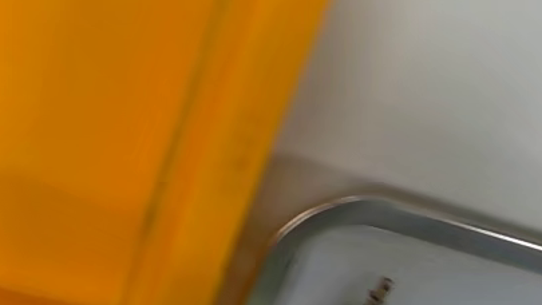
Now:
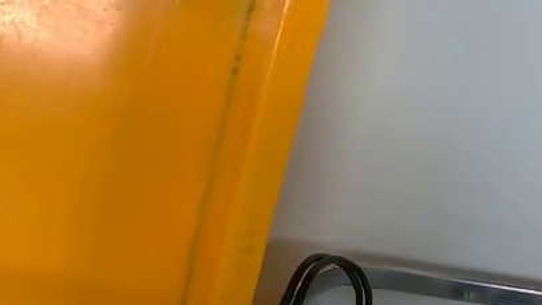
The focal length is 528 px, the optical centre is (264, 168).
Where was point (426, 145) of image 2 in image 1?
[500, 56]
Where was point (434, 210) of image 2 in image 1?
[491, 145]
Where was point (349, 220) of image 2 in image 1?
[380, 142]
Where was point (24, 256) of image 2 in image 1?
out of view
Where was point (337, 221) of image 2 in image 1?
[364, 141]
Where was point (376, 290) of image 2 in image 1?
[395, 236]
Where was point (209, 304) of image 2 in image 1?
[175, 233]
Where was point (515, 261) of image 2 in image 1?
out of view
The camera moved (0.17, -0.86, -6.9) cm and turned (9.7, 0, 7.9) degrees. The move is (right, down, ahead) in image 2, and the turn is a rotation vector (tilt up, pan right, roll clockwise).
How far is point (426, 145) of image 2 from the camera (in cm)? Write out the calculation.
Match in image 1: (500, 56)
Lens distortion: small
With the camera's turn undone = (500, 56) rotated by (-9.7, 0, -7.9) degrees = (483, 116)
Disparity in x = 483 − 426 = 57 px
Pixels from centre = 483 − 264 = 219 px
Depth = (focal length × move right − pixels from centre × move ahead) ÷ disparity = (528 × 0.17 − 219 × (-6.9)) ÷ 57 = (89.76 − (-1511.1)) ÷ 57 = 1600.86 ÷ 57 = 28.1 cm
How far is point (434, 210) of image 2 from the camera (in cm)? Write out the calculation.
Match in image 1: (491, 145)
Lens distortion: small
With the camera's turn undone = (491, 145) rotated by (-9.7, 0, -7.9) degrees = (492, 203)
Disparity in x = 492 − 434 = 58 px
Pixels from centre = 492 − 264 = 228 px
Depth = (focal length × move right − pixels from centre × move ahead) ÷ disparity = (528 × 0.17 − 228 × (-6.9)) ÷ 58 = (89.76 − (-1573.2)) ÷ 58 = 1662.96 ÷ 58 = 28.7 cm
